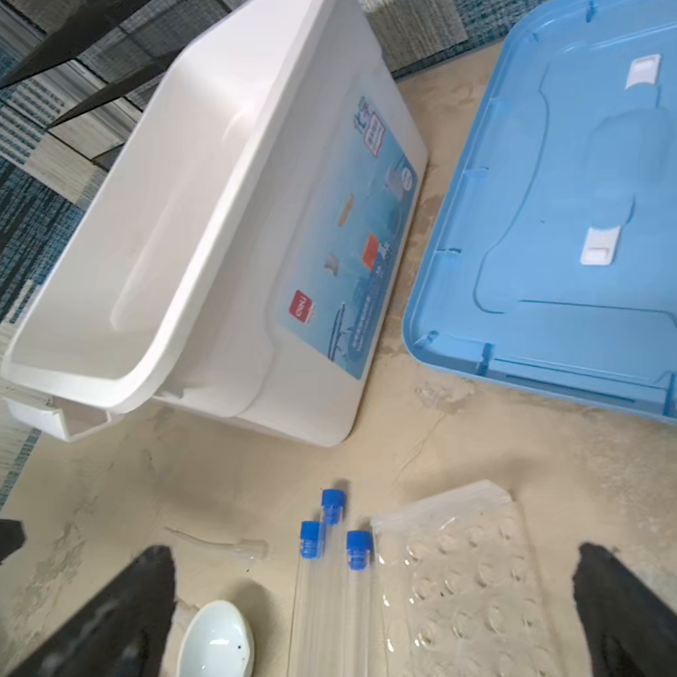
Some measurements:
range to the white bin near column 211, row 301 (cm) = 23
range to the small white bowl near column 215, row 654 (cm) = 32
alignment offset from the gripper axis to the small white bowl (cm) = 11 to the left; 25 down
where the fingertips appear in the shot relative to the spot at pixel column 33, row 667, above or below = above
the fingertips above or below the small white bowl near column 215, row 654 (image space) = above
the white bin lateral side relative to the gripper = left
